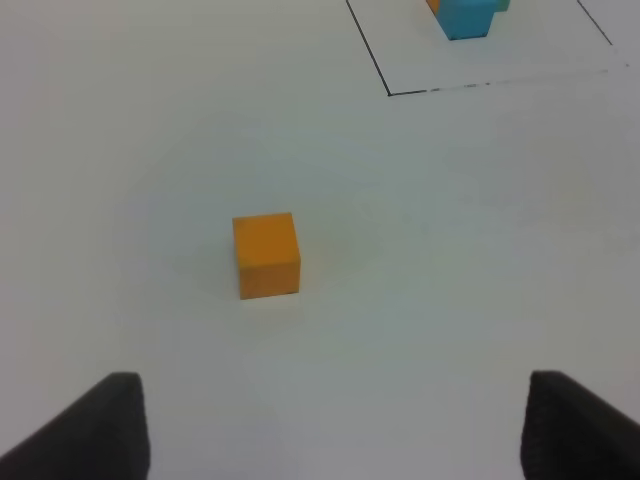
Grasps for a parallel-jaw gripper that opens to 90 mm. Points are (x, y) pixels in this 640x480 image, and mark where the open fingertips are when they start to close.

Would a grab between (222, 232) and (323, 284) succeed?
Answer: Yes

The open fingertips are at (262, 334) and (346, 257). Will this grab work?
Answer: No

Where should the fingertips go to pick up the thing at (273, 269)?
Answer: [[220, 270], [311, 260]]

